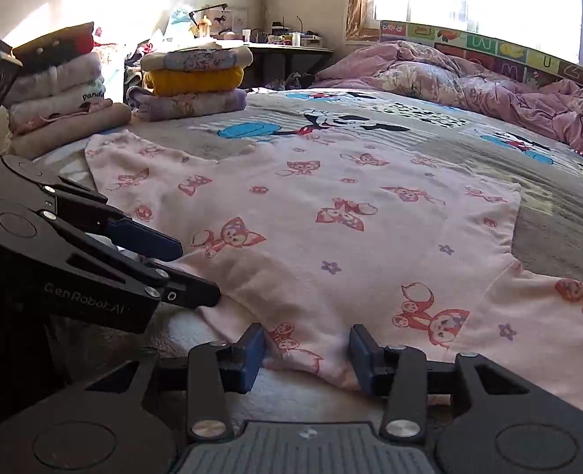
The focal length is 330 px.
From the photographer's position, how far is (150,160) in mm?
349

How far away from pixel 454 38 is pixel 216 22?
56.39 inches

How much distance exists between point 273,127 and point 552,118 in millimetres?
1315

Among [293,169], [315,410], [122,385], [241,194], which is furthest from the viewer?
[293,169]

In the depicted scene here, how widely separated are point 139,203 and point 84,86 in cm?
43.1

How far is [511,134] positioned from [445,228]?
0.852m

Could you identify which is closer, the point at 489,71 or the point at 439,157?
the point at 439,157

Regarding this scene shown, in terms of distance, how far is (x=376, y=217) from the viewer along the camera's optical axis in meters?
0.249

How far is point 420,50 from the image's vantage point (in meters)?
1.445

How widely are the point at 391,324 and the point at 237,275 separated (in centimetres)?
8.9

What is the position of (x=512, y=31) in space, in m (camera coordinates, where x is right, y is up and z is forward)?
(1.198, 1.168, 1.258)

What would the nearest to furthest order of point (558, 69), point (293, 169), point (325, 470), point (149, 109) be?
1. point (325, 470)
2. point (293, 169)
3. point (149, 109)
4. point (558, 69)

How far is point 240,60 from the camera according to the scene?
1.922 ft

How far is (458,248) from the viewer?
0.714 feet

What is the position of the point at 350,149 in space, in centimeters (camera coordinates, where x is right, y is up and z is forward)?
(7.5, 11.3, 40.9)

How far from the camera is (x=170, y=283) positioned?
0.485 feet

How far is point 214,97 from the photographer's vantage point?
2.074 feet

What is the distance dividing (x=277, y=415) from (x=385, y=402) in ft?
0.148

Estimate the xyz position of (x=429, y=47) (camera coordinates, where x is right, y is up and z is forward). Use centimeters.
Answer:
(71.8, 102.4, 144.9)

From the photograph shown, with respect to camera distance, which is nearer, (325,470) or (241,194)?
(325,470)

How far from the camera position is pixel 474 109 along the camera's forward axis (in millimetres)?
1199

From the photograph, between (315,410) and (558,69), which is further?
(558,69)

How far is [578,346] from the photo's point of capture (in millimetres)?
129
